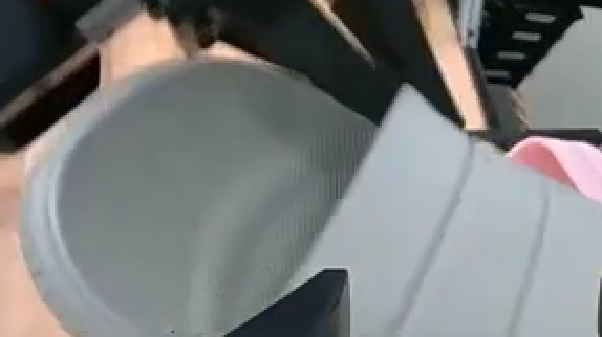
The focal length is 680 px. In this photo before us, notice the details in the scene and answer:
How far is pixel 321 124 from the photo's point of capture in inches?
7.62

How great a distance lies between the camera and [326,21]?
0.180 metres

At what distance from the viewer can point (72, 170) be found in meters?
0.153

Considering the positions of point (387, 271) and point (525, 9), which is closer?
point (387, 271)

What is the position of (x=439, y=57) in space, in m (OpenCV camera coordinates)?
(0.162, -0.129, 0.773)

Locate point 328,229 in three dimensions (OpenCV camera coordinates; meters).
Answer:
(0.006, 0.013, 0.144)

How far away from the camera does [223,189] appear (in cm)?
18.5

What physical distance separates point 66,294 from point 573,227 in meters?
0.115

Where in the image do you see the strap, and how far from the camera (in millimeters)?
[462,289], 143 millimeters

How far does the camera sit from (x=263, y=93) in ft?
0.605

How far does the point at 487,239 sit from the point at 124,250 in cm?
8.2

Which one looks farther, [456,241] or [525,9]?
[525,9]

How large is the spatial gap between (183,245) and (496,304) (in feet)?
0.257

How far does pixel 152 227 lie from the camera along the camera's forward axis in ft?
0.553

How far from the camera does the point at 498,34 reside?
87.7 cm

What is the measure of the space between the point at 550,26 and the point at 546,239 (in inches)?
32.63

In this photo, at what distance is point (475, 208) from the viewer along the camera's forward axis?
0.501 ft
